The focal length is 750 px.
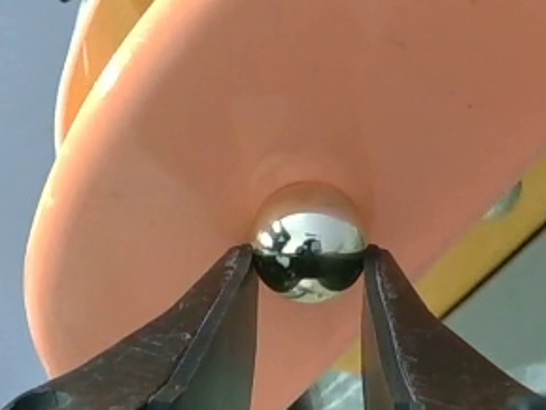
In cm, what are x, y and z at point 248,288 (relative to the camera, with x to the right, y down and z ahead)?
(-0.4, 1.4, 12.7)

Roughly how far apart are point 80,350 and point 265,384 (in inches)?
2.15

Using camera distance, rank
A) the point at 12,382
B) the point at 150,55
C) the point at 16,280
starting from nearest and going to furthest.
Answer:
the point at 150,55 → the point at 16,280 → the point at 12,382

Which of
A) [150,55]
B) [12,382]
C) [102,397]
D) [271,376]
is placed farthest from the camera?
[12,382]

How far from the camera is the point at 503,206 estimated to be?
231mm

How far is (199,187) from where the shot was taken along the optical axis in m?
0.132

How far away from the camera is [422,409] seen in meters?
0.072

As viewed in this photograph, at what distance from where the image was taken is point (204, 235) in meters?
0.140

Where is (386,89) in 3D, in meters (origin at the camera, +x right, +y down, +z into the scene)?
(0.019, -0.019, 0.124)

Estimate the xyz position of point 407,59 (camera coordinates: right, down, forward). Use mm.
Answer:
(22, -24, 120)

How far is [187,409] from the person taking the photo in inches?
3.11

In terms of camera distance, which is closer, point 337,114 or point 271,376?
point 337,114

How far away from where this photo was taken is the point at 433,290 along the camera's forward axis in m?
0.260

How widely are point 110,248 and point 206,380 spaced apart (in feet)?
0.173

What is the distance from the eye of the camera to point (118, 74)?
0.387 feet

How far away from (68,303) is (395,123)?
0.225 ft

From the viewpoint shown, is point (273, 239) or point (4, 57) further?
point (4, 57)

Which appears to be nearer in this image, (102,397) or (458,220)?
(102,397)

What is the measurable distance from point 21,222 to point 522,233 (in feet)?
2.316

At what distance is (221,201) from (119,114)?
0.083 ft

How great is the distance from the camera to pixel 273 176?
133mm

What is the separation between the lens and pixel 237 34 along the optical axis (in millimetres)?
112
